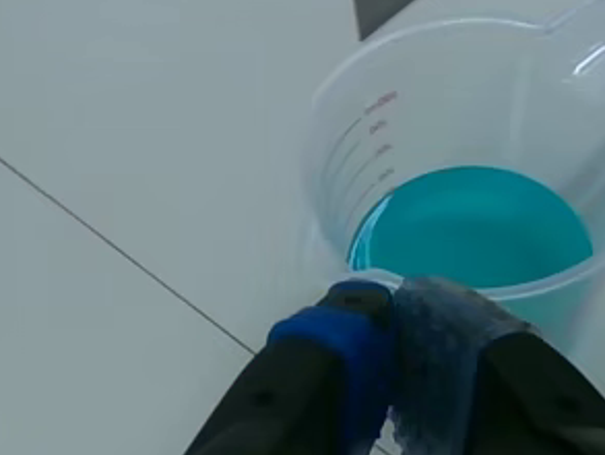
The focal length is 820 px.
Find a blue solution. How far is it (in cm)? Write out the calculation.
Position in the image: (473, 226)
Edge pixels: (360, 228), (585, 228)
Apparent span = 585 − 360 = 225 px
Actual span ≈ 7.1 cm
Depth = focal length × actual span / apparent span = 820 × 7.1 / 225 = 25.9 cm
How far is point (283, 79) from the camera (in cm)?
36.4
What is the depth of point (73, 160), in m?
0.361
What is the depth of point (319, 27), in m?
0.376
